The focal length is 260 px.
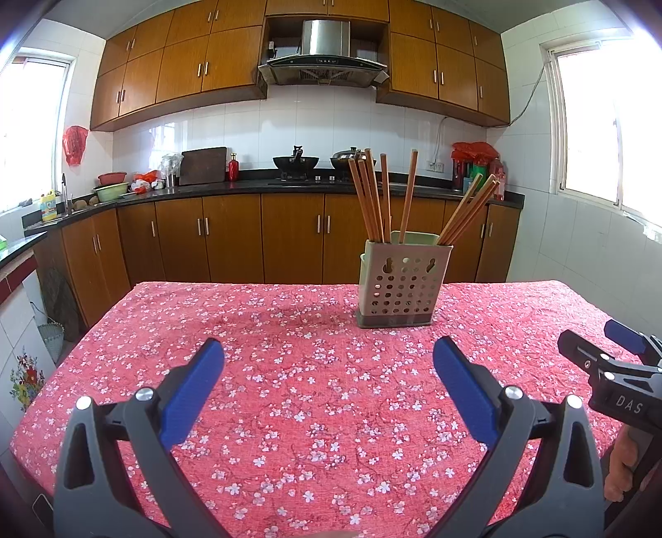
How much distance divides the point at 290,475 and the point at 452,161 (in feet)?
7.98

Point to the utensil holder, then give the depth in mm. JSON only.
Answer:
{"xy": [399, 286], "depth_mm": 377}

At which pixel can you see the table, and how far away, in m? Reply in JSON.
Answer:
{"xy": [538, 306], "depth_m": 0.459}

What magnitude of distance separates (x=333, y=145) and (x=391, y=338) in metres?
1.86

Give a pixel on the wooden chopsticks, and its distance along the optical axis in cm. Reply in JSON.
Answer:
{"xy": [372, 199], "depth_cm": 29.9}

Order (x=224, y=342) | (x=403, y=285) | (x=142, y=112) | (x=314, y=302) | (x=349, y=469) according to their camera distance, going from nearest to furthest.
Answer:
(x=349, y=469)
(x=224, y=342)
(x=403, y=285)
(x=314, y=302)
(x=142, y=112)

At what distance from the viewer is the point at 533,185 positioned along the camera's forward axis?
1402 millimetres

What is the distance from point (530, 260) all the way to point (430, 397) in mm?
1913

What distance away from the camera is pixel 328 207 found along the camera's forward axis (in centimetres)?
150.1

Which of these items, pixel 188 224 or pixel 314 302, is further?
pixel 188 224

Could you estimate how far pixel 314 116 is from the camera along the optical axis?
1.78m

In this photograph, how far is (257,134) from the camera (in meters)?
1.79

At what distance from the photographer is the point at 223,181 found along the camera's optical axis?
72.07 inches

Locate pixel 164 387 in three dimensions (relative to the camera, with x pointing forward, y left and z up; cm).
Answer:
(6.9, 5.9, -4.2)

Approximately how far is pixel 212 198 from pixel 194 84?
0.93 metres

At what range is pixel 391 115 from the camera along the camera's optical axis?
70.97 inches

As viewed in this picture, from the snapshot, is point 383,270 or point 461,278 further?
point 461,278

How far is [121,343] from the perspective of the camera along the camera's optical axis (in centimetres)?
28.9

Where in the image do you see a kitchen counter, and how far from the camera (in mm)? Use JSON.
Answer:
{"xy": [248, 186], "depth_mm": 1443}

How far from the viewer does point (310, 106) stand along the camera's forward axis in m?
1.74

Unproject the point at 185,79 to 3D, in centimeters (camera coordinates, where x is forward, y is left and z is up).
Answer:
(122.8, 104.6, 138.2)
